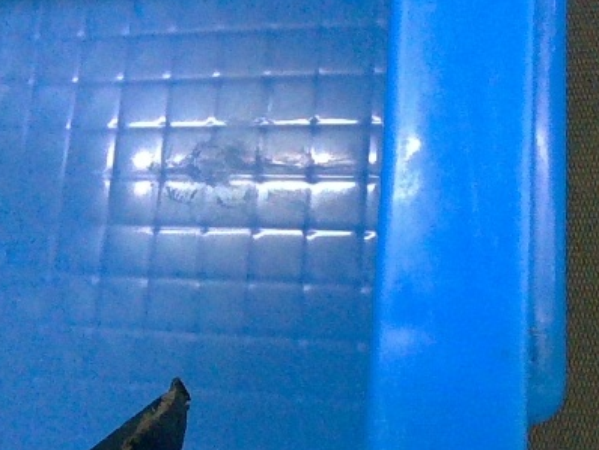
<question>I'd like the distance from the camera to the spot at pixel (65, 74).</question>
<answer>270 millimetres</answer>
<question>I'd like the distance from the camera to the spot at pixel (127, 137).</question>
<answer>256 millimetres</answer>
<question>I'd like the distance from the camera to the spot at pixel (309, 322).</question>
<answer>219 millimetres</answer>
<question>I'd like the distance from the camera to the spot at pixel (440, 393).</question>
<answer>63 millimetres</answer>
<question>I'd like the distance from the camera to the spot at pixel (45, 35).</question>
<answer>277 millimetres</answer>
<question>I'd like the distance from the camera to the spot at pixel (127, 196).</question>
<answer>250 millimetres</answer>
